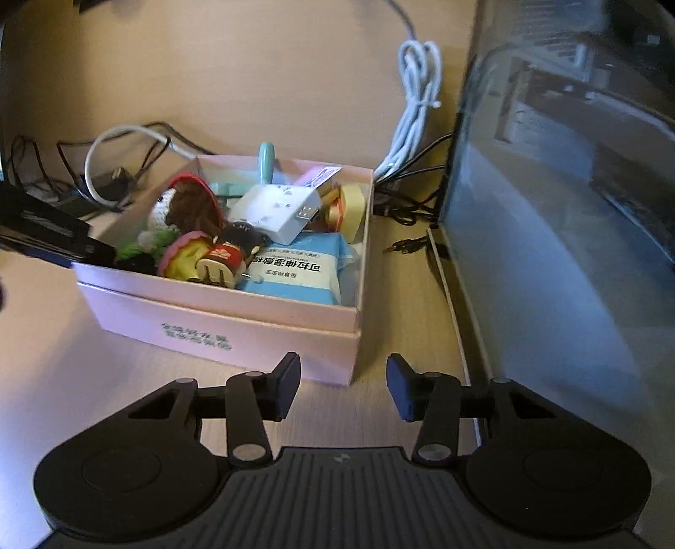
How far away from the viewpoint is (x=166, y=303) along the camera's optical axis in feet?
0.564

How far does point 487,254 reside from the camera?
0.648ft

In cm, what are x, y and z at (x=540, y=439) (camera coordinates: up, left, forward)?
(-3.3, -4.3, 5.5)

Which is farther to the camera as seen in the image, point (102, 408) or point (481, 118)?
point (481, 118)

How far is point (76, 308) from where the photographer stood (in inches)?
8.94

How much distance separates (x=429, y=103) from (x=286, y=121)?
158mm

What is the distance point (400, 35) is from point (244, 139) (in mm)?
211

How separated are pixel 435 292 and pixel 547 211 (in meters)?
0.156

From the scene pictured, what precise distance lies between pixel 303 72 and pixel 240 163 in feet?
0.392

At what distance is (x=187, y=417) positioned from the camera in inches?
2.69

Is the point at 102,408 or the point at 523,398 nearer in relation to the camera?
the point at 523,398

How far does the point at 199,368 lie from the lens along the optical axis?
20.2 centimetres

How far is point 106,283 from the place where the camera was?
170mm

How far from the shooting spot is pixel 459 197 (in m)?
0.254

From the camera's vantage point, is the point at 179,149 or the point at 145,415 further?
the point at 179,149

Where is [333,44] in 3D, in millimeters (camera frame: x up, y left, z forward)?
(251, 10, 261)

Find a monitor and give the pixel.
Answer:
(569,190)

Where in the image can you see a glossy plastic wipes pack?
(295, 270)

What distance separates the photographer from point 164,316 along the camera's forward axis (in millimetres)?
179

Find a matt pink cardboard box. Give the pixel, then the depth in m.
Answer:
(236,333), 0.178 m
